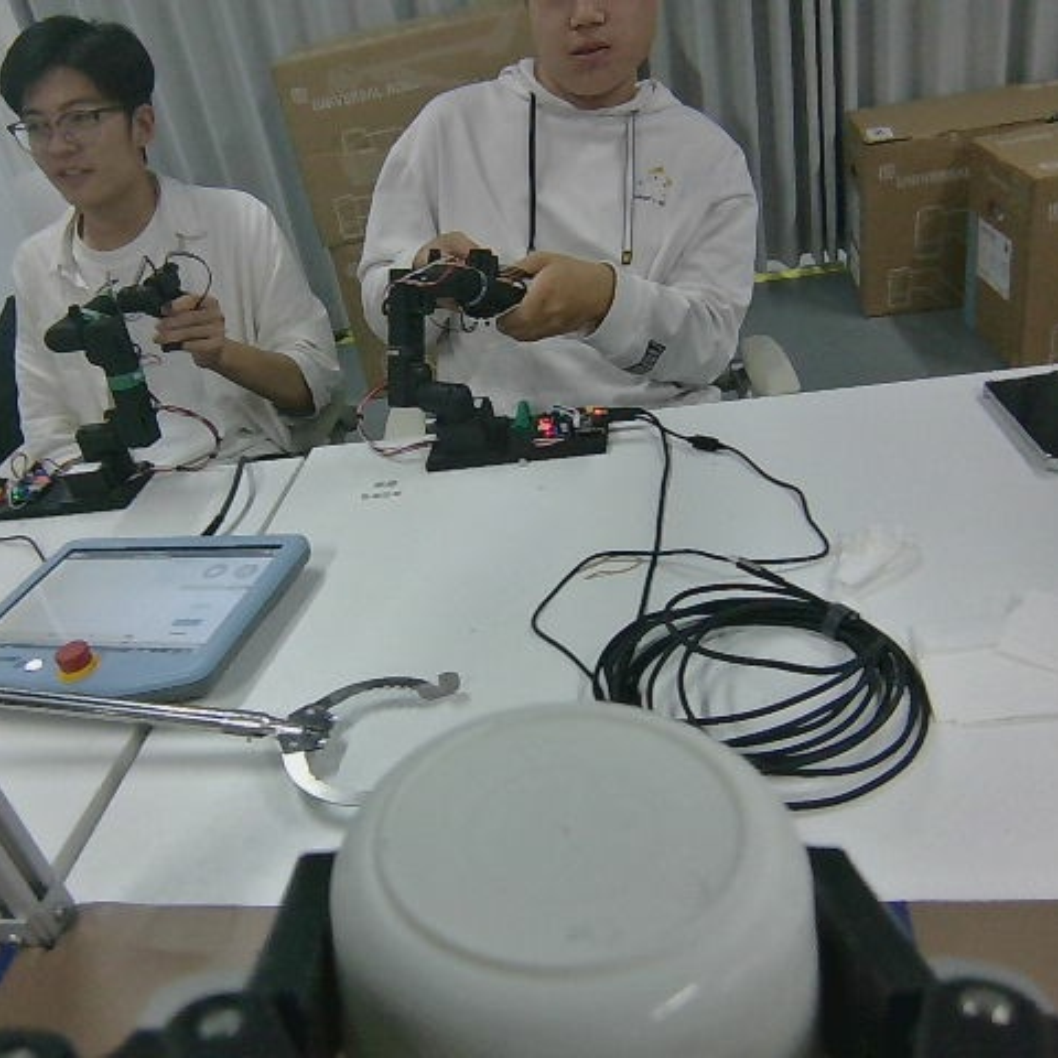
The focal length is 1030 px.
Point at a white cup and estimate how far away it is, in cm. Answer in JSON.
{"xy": [569, 880], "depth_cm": 11.8}
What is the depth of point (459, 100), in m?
1.46
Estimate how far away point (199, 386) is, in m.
1.48
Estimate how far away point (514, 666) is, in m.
0.82
